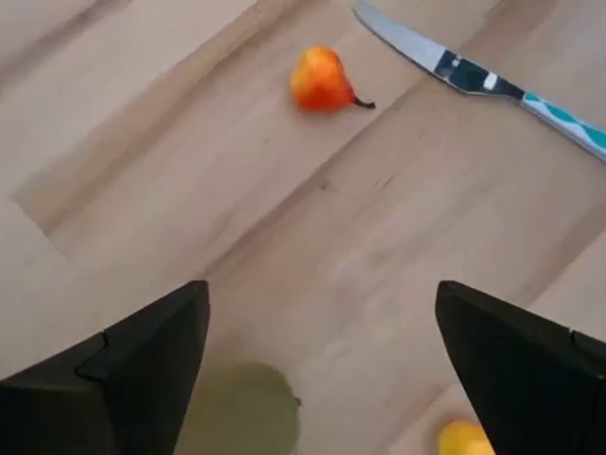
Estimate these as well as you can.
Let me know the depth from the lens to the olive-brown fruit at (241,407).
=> In this image, the depth of the olive-brown fruit at (241,407) is roughly 21.2 centimeters.
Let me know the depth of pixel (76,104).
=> In this image, the depth of pixel (76,104) is roughly 21.0 centimeters.
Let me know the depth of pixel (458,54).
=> In this image, the depth of pixel (458,54) is roughly 24.1 centimeters.
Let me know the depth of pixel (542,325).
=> In this image, the depth of pixel (542,325) is roughly 7.9 centimeters.
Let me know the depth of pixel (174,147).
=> In this image, the depth of pixel (174,147) is roughly 21.6 centimeters.
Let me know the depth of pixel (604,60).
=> In this image, the depth of pixel (604,60) is roughly 25.8 centimeters.
